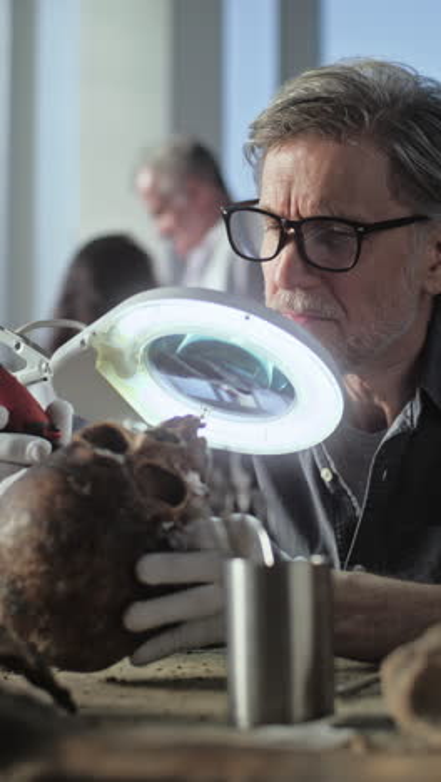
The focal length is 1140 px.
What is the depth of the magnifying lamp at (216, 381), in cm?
134.3
